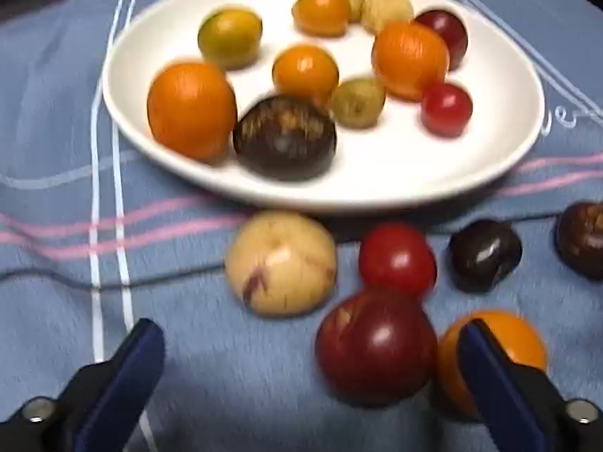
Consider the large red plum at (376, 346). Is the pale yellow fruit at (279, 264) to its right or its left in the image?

Left.

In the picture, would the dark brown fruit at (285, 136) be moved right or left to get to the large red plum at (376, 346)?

Right.

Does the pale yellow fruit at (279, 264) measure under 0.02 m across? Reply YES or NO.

NO.

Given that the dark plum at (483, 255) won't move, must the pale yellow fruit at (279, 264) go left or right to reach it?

Right.

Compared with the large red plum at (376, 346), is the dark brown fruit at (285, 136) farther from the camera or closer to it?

Farther.

